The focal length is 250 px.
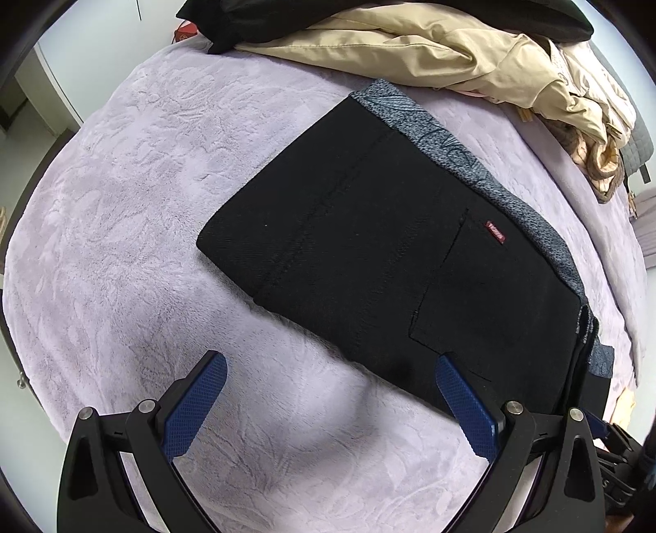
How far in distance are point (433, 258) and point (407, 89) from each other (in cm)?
17.7

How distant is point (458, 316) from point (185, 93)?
269mm

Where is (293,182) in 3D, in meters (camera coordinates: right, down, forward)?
(-0.020, -0.054, 0.135)

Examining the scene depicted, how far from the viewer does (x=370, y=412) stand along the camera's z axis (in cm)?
14.0

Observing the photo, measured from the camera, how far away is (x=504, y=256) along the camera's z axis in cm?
16.5

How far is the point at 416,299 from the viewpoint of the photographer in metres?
0.145

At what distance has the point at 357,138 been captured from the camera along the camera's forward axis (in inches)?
5.89

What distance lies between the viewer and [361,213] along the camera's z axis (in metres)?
0.143

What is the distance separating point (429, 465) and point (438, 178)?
0.694ft

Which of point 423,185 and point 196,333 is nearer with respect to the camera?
point 196,333

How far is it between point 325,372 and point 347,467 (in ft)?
0.224

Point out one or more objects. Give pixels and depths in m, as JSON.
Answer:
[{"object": "lilac bed cover", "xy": [123, 204], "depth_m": 0.119}]

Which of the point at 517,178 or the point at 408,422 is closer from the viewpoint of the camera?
the point at 408,422

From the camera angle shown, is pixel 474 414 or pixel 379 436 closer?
pixel 474 414

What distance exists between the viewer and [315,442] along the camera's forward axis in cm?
12.8

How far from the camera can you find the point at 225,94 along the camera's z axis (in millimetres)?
146

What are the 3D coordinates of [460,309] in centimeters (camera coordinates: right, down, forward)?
(8.7, 2.0, 15.2)

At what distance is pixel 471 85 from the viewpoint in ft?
0.590
